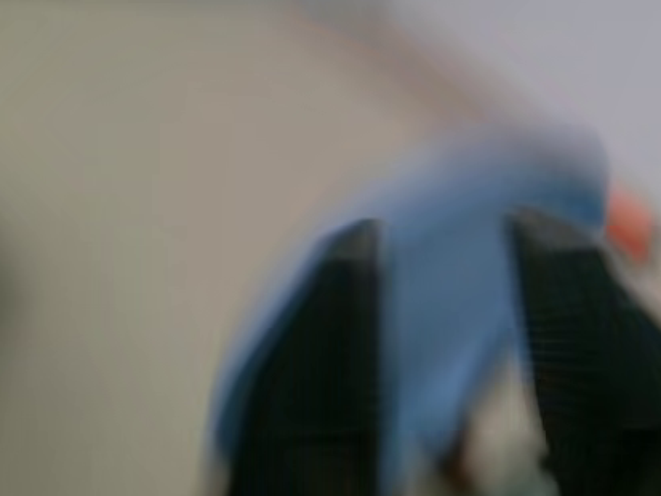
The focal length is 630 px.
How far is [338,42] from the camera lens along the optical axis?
2.488ft

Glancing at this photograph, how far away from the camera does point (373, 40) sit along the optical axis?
75.8cm

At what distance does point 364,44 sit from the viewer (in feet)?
2.48

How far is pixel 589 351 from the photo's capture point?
0.224ft

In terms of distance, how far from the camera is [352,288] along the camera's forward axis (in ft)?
0.25
